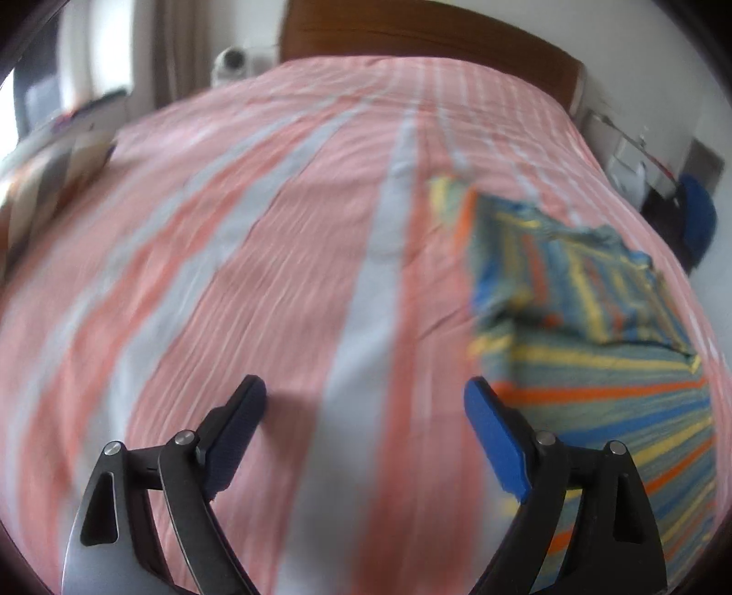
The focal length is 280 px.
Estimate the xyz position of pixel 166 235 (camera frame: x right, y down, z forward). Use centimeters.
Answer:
(-13.6, -4.7, 15.7)

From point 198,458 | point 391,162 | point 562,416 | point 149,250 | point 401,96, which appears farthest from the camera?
point 401,96

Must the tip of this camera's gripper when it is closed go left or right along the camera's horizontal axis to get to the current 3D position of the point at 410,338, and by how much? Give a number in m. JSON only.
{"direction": "right", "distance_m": 0.022}

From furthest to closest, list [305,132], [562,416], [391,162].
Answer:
[305,132], [391,162], [562,416]

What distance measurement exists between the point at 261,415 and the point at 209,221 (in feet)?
0.463

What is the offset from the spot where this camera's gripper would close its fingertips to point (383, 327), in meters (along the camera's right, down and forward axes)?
(0.010, -0.023, 0.004)

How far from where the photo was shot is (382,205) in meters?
0.204

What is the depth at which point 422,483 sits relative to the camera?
0.090 meters

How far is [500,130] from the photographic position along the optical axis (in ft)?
1.924

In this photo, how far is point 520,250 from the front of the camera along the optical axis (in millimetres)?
196

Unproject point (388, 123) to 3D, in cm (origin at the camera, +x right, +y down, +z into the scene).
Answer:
(3.8, -28.2, 38.0)

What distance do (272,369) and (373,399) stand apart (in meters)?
0.044

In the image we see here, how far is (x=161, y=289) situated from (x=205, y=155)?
203mm

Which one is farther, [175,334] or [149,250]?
[149,250]

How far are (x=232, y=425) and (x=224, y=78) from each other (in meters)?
1.967

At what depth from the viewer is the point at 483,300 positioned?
0.152m

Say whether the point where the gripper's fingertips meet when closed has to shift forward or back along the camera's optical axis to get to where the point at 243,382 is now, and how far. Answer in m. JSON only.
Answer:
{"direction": "back", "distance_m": 0.036}

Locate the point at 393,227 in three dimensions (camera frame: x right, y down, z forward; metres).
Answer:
(0.020, -0.052, 0.188)

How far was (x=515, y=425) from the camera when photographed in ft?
0.238

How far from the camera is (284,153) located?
255mm

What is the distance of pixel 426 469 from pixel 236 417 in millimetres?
72

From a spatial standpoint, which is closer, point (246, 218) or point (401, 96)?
point (246, 218)

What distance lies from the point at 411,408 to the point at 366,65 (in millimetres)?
1518

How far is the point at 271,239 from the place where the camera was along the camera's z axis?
0.540ft

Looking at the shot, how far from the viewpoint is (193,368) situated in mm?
106

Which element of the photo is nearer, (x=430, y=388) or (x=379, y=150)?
(x=430, y=388)

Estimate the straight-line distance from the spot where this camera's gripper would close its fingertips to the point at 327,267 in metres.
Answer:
0.063
